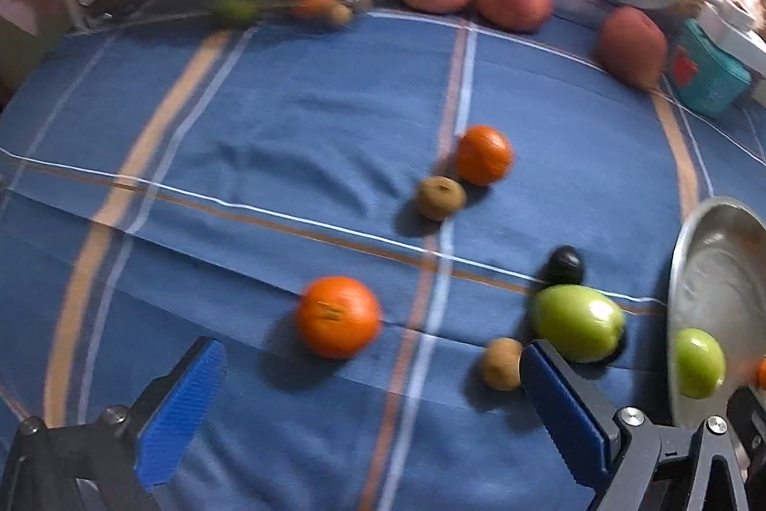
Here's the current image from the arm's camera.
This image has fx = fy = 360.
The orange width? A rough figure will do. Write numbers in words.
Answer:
Thirty-nine millimetres.
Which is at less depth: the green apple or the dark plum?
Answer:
The green apple.
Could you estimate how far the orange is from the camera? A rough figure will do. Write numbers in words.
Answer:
One hundred fifty-two millimetres.
